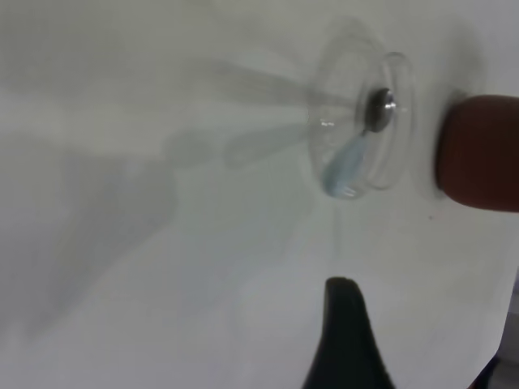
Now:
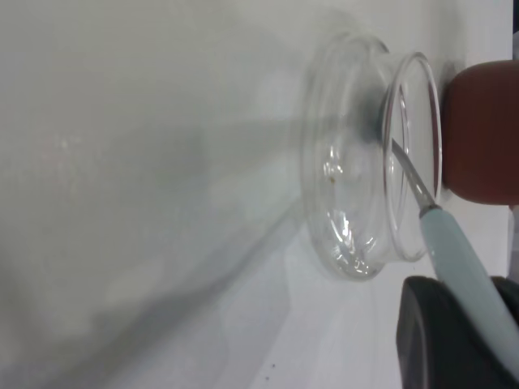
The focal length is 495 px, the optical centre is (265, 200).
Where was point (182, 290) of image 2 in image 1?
[233, 135]
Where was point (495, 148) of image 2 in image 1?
[479, 157]
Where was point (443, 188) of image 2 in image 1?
[437, 187]
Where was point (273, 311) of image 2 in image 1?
[279, 184]
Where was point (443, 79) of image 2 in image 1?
[453, 100]
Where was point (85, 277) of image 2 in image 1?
[194, 99]
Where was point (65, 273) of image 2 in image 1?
[187, 92]
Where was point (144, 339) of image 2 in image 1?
[210, 147]
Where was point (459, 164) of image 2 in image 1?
[450, 166]
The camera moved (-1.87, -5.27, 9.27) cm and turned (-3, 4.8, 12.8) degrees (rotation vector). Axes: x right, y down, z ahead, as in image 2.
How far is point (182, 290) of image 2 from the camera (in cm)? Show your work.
Same point in image 1: (233, 135)
Lens distortion: small
With the camera's turn undone = (233, 135) rotated by (3, -4.8, -12.8) degrees = (174, 121)
Parallax in y = 121 - 290 = -169 px
Pixels from centre = 121 - 200 = -79 px
Depth = (focal length · move down - pixels from centre · move ahead) / parallax = (495 · (-5.27) - (-79) · 9.27) / (-169) = (-2608.65 - (-732.33)) / (-169) = -1876.32 / (-169) = 11.1 cm
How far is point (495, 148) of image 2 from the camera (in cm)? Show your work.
Same point in image 1: (479, 157)
Lens distortion: small
With the camera's turn undone = (479, 157) rotated by (3, -4.8, -12.8) degrees = (416, 92)
Parallax in x = 416 - 495 = -79 px
Pixels from centre = 416 - 265 = 151 px
Depth = (focal length · move right - pixels from centre · move ahead) / parallax = (495 · (-1.87) - 151 · 9.27) / (-79) = (-925.65 - 1399.77) / (-79) = -2325.42 / (-79) = 29.4 cm
